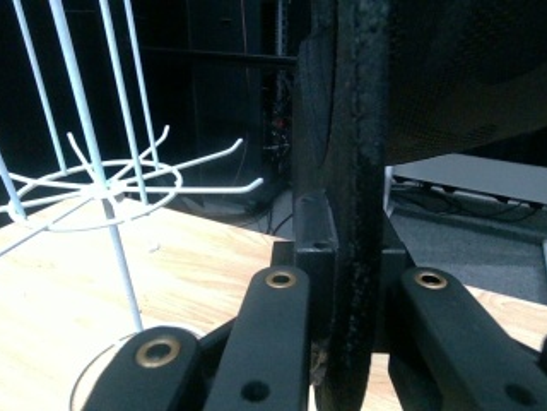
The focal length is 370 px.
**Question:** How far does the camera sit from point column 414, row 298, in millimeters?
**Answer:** 67mm

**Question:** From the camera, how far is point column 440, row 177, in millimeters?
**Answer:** 1691mm

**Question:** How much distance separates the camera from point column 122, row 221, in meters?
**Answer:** 0.214m

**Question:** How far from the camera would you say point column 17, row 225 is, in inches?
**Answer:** 24.0in

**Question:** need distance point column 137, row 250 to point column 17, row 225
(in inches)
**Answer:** 8.7in

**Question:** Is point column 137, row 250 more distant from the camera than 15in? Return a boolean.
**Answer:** True

